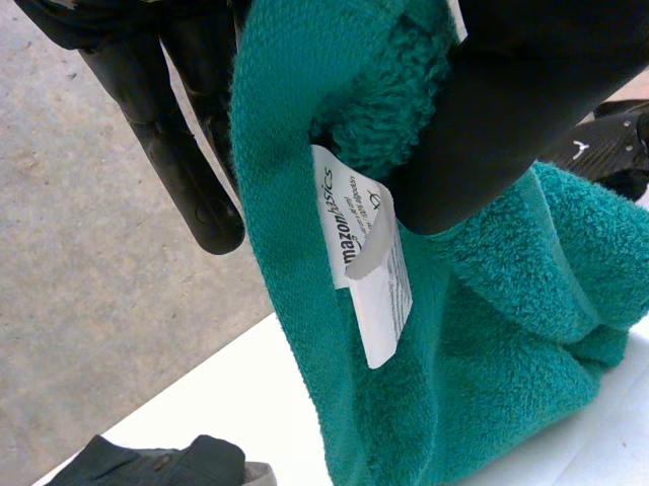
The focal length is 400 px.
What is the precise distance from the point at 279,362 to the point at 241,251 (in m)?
0.22

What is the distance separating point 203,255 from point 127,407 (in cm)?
28.2

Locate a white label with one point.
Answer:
(371, 263)

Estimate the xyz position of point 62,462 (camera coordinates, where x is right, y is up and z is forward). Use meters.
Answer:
(-0.416, -0.343, 0.625)

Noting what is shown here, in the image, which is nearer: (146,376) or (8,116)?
(8,116)

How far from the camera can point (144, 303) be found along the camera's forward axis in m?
0.65

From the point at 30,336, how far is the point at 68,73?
39.0cm

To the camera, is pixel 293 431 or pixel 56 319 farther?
pixel 56 319

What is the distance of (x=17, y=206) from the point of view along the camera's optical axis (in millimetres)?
559

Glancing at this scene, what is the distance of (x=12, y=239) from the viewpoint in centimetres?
56.2

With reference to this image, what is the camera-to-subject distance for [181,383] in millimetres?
677

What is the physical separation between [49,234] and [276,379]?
396 millimetres

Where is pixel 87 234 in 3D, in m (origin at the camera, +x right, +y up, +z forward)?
(-0.363, 0.018, 0.603)

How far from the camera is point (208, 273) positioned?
69.7cm

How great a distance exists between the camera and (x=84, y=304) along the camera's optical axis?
2.010 ft

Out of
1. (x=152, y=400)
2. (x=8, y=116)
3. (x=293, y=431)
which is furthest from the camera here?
(x=152, y=400)

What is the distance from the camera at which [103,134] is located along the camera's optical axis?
59.7cm

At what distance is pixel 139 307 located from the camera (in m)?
0.65
